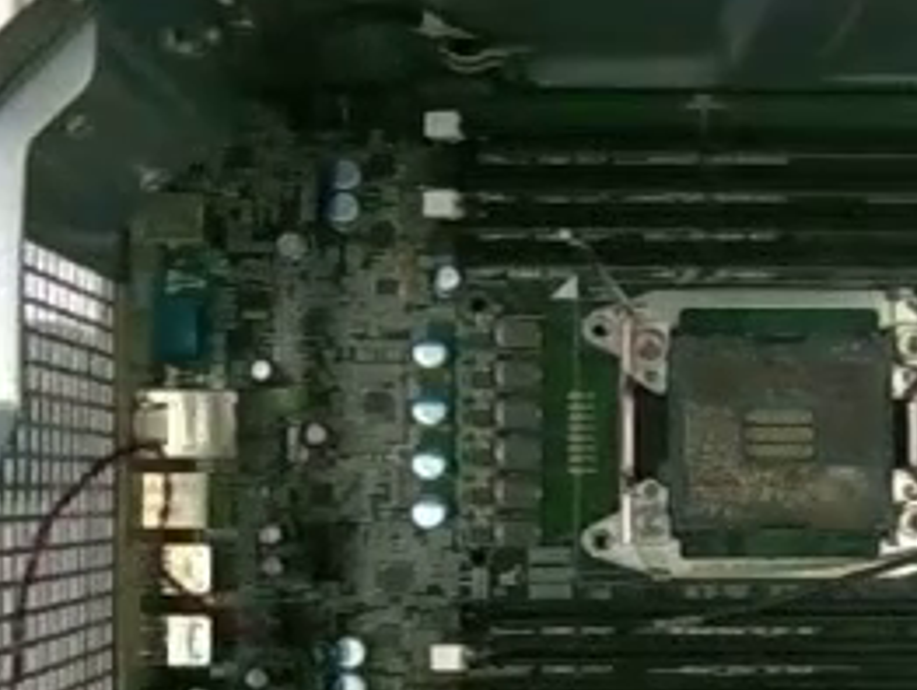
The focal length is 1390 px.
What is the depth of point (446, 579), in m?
0.37
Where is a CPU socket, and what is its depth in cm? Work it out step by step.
Pixel: (785, 415)
Edge pixels: (778, 292), (778, 576)
Size in pixels = 576 - 292 = 284 px
Real size: about 7.5 cm
Depth = focal length * real size / size in pixels = 1390 * 7.5 / 284 = 36.7 cm
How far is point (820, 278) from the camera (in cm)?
37.1
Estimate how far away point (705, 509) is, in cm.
36.5
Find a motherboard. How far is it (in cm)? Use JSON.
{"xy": [645, 453], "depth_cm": 36.7}
